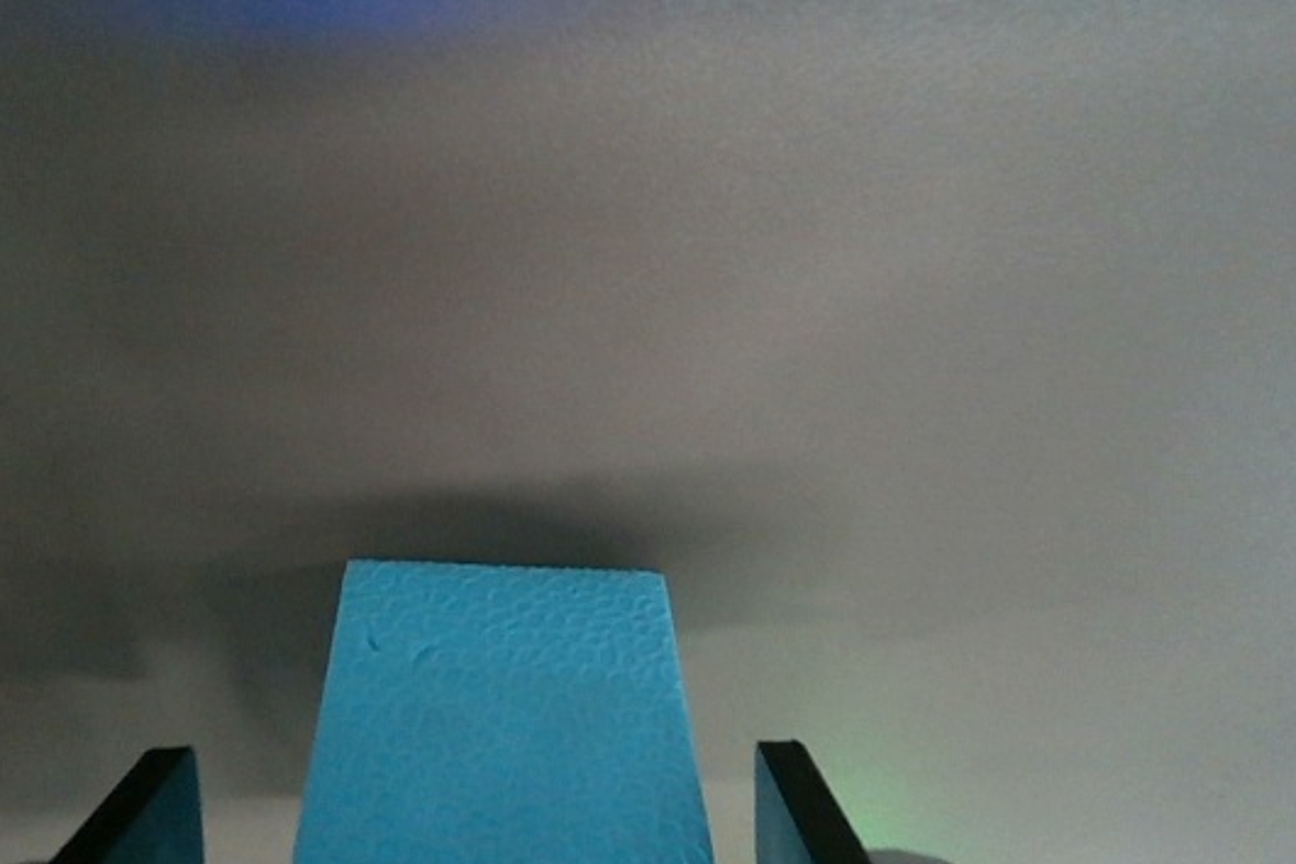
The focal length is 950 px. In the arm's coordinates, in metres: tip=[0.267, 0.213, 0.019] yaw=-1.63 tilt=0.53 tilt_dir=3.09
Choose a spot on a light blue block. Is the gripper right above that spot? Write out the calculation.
Light blue block: pixel (506, 835)
Spot straight below the gripper: (480, 755)
Error right in the picture ~ 0.005 m
Error up in the picture ~ 0.023 m (measured parallel to the ground, though from here the point appears below the landing spot)
Picture right, in the arm's axes = (cos(yaw), sin(yaw)) = (cos(-1.63), sin(-1.63)) = (-0.059, -0.998)
Picture up, in the arm's axes = (-sin(yaw), cos(yaw)) = (0.998, -0.059)
Move = error right * picture right + error up * picture up = 0.005 * (-0.059, -0.998) + 0.023 * (0.998, -0.059) = (0.023, -0.006) m
Goal = tip + move = (0.267, 0.213) + (0.023, -0.006) = (0.290, 0.207) m
Distance to move = sqrt(0.023**2 + (-0.006)**2) = 0.024 m
Lined up (within 0.02 m)? 0.024 >= 0.02, so no
